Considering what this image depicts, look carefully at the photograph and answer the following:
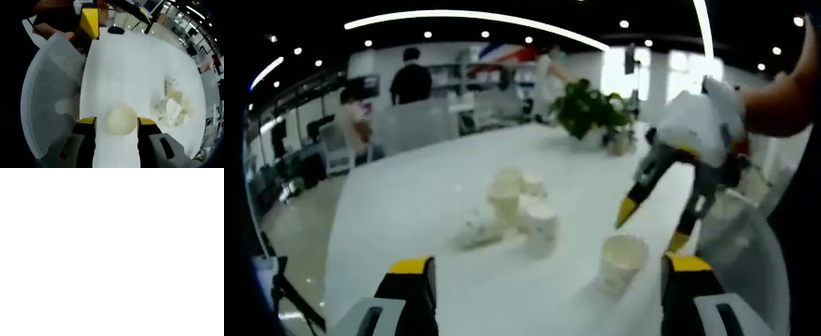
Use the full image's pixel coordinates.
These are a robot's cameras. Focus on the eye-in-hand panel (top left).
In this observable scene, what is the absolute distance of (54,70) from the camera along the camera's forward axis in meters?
0.157

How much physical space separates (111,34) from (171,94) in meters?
0.428

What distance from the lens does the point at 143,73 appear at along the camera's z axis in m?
0.289

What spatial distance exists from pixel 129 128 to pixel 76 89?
0.752 feet

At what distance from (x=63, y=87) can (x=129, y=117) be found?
214mm

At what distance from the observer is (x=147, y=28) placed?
46.7cm

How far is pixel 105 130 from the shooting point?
0.201 metres

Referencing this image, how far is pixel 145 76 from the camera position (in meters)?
0.287

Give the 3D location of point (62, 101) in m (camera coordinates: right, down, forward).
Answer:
(-0.174, 0.053, 0.191)

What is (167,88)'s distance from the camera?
0.861ft

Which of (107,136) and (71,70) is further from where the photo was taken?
(71,70)

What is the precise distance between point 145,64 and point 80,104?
0.311 m

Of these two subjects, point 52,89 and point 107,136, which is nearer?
point 52,89

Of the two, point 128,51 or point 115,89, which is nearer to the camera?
point 115,89

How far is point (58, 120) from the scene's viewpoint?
16.4 cm

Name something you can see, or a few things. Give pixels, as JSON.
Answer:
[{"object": "white mesh chair", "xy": [49, 105]}]

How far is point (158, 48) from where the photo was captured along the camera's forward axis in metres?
0.378

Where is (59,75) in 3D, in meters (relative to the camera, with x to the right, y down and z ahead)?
(-0.172, -0.028, 0.177)
